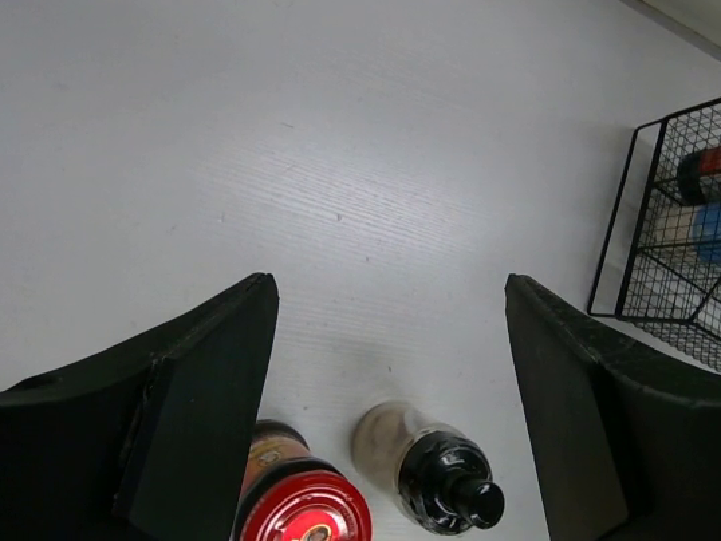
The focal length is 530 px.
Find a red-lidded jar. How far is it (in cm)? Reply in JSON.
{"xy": [295, 497], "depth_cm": 24.8}
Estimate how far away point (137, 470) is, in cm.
7.3
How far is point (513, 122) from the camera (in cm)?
50.4
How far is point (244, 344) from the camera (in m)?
0.12
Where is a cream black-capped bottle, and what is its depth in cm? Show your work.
Pixel: (417, 459)
Edges: (398, 504), (463, 434)
Apparent span = √((463 − 398)² + (504 − 434)²) = 96 px
True span ≈ 5.8 cm
Distance from the camera = focal length × true span / apparent span = 530 × 5.8 / 96 = 32.0 cm
